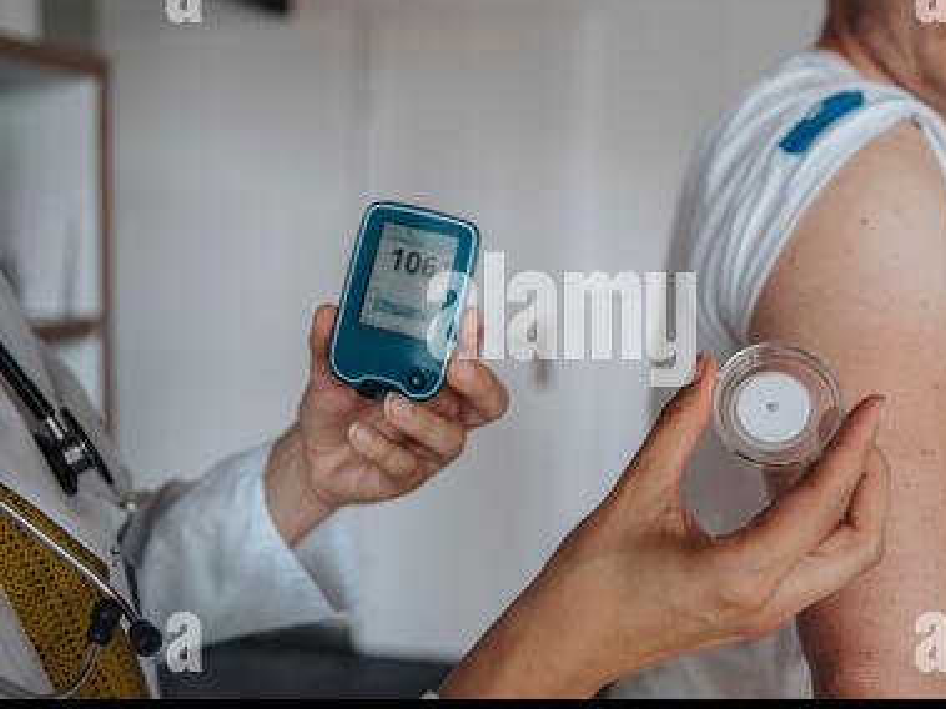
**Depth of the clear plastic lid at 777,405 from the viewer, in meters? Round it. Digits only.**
0.53

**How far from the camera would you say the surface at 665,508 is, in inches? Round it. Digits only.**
19

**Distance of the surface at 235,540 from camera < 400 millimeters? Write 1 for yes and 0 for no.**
0

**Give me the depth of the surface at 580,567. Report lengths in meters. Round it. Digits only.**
0.48

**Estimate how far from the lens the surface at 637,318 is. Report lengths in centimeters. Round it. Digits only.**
61

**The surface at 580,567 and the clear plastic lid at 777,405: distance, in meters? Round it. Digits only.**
0.11

